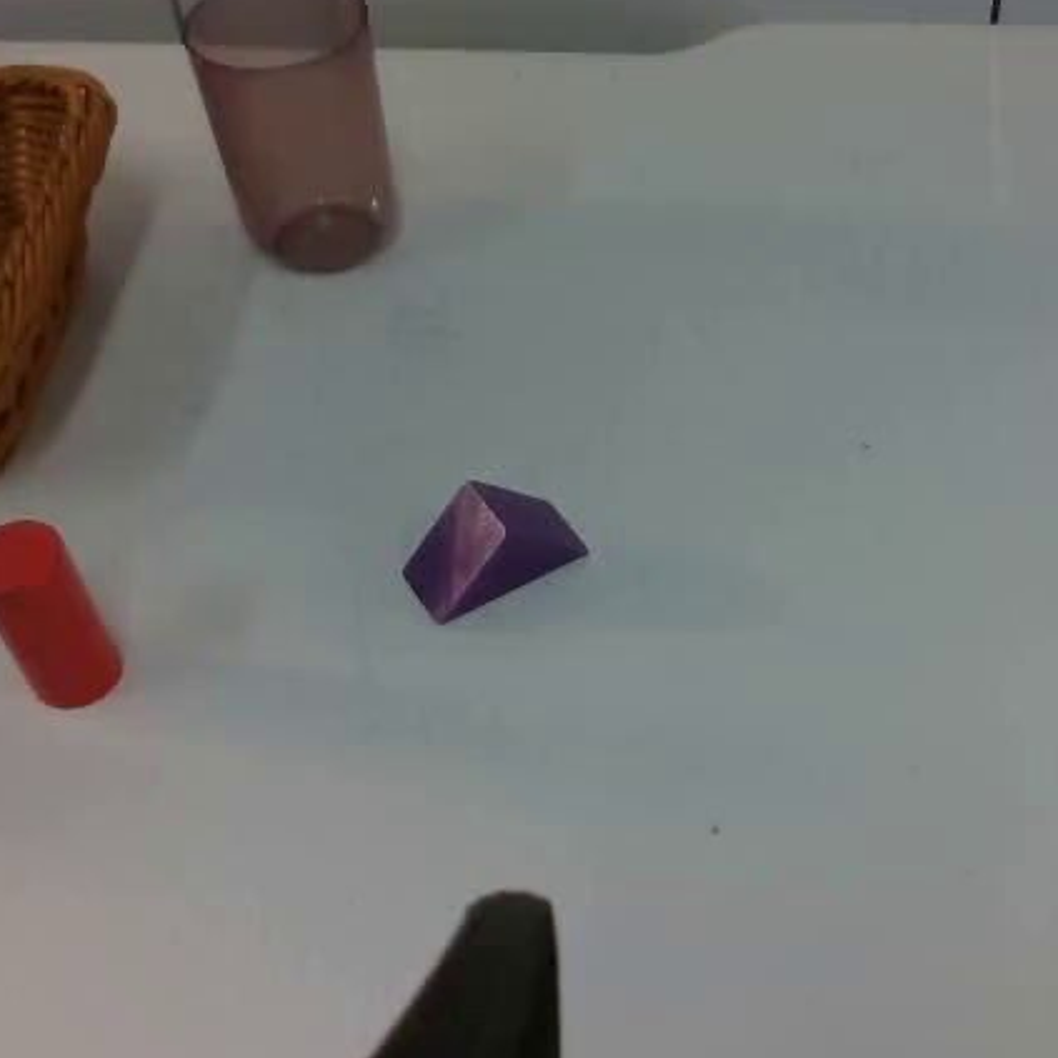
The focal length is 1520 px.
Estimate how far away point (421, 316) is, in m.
0.60
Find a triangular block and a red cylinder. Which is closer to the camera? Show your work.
Triangular block: pixel (491, 551), depth ~ 48.3 cm
Red cylinder: pixel (41, 611), depth ~ 43.7 cm
Compare the depths: 43.7 < 48.3
Closer: red cylinder
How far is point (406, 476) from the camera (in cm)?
53.7
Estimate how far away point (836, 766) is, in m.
0.45
